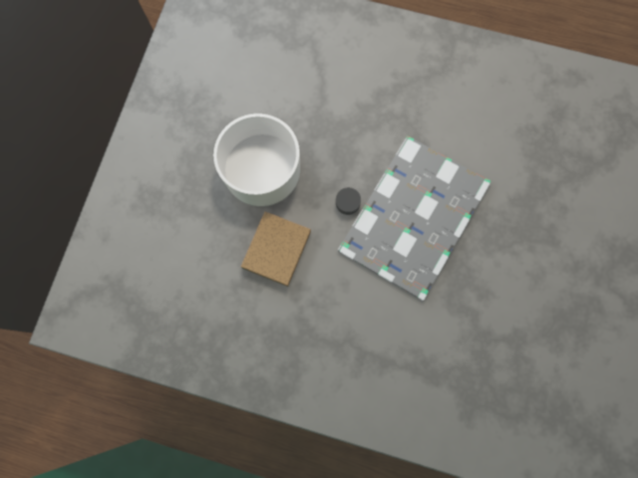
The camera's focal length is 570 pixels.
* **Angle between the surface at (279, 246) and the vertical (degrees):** 90 deg
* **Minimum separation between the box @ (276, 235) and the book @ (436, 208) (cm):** 5 cm
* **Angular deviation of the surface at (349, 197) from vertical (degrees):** 90 deg
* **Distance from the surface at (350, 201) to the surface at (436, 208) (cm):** 14 cm
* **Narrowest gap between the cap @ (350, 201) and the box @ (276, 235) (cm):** 6 cm
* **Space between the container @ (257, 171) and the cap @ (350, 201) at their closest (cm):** 7 cm
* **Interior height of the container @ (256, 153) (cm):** 7 cm
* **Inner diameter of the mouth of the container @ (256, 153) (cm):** 13 cm
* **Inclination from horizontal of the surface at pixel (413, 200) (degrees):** 0 deg
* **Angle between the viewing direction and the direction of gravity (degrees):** 13 deg
